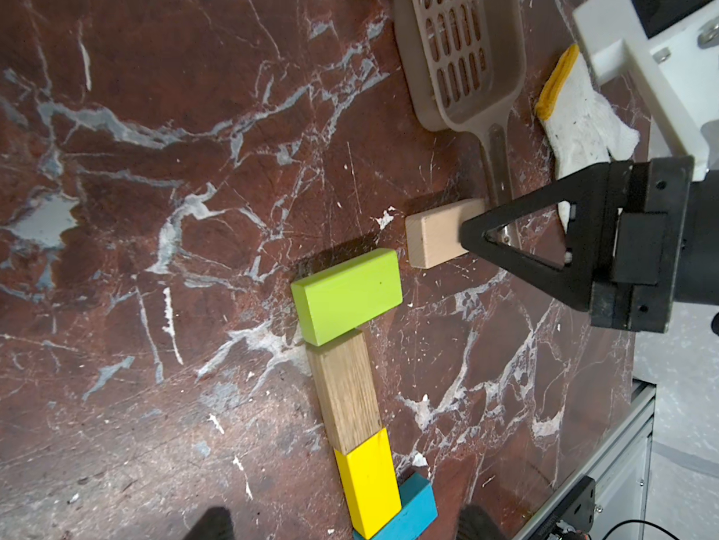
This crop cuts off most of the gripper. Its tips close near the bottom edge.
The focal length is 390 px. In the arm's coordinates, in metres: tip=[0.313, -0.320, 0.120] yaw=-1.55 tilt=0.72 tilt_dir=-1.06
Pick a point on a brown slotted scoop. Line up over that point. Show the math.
Brown slotted scoop: pixel (458, 24)
Going straight down, the gripper lands at: (204, 394)
Offset right in the picture: about 0.161 m
Offset up in the picture: about 0.186 m
Picture right, in the arm's axes = (cos(yaw), sin(yaw)) = (cos(-1.55), sin(-1.55)) = (0.021, -1.000)
Picture up, in the arm's axes = (-sin(yaw), cos(yaw)) = (1.000, 0.021)
Move = offset right * picture right + offset up * picture up = 0.161 * (0.021, -1.000) + 0.186 * (1.000, 0.021) = (0.189, -0.157) m
Goal = tip + move = (0.313, -0.320) + (0.189, -0.157) = (0.502, -0.477) m
Length of the move = sqrt(0.189^2 + (-0.157)^2) = 0.246 m
Lined up to begin with (within 0.02 m)? 0.246 >= 0.02, so no
